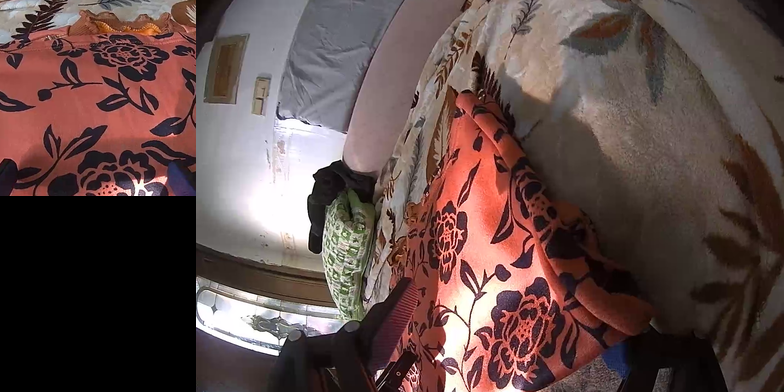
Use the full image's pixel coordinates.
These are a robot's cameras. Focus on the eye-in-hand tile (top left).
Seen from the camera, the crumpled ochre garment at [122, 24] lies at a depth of 0.229 metres.
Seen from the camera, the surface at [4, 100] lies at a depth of 0.138 metres.
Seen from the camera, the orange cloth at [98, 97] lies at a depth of 0.141 metres.
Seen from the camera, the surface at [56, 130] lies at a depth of 0.125 metres.
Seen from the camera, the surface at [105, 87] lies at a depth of 0.147 metres.
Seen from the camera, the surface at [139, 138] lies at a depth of 0.125 metres.
